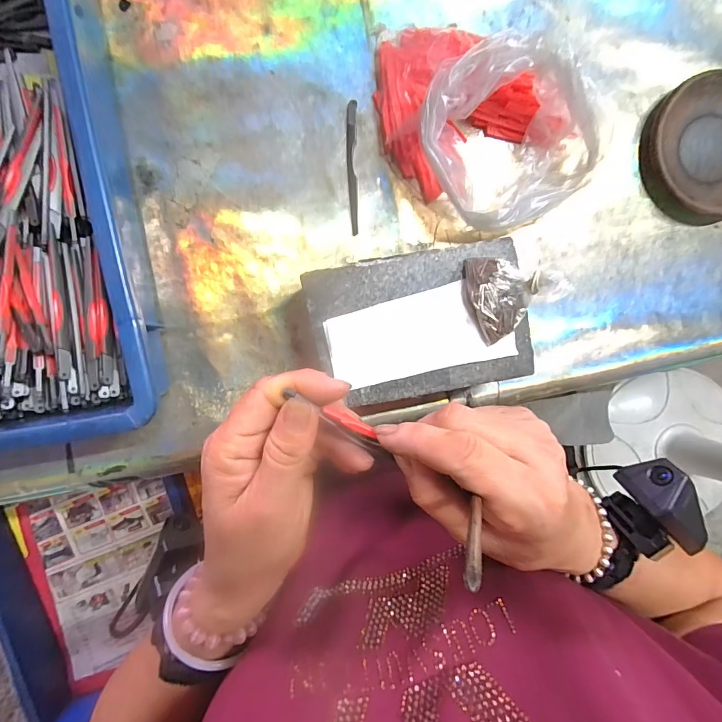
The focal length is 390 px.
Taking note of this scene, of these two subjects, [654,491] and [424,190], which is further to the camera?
[424,190]

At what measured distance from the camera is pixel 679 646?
221 mm

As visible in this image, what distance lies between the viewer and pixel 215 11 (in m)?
0.299

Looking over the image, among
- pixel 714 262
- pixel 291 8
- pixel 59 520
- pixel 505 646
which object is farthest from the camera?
pixel 59 520

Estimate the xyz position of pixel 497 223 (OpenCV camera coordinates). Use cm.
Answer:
(10.5, -10.5, 29.7)

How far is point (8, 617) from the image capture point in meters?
0.547

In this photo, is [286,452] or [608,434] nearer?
[286,452]

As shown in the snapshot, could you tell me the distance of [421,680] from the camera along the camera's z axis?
0.207m

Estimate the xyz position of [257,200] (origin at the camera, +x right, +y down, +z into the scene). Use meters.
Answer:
(-0.083, -0.129, 0.311)

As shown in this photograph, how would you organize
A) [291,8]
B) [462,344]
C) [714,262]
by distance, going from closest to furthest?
[462,344] → [291,8] → [714,262]

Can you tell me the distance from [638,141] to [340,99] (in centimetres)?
25.5

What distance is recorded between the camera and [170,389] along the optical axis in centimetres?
31.6

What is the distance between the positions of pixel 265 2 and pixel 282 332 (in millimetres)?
258

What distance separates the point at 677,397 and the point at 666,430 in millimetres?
88

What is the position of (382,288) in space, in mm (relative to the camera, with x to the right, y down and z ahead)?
(15, -50, 265)

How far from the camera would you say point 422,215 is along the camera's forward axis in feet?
1.051

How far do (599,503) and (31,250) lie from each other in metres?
0.407

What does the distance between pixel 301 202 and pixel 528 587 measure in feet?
1.012

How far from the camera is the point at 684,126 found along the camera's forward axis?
0.331m

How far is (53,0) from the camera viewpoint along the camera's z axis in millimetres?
223

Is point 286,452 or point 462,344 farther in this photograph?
point 462,344

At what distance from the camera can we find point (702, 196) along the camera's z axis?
1.080 ft

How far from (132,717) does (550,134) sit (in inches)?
19.88
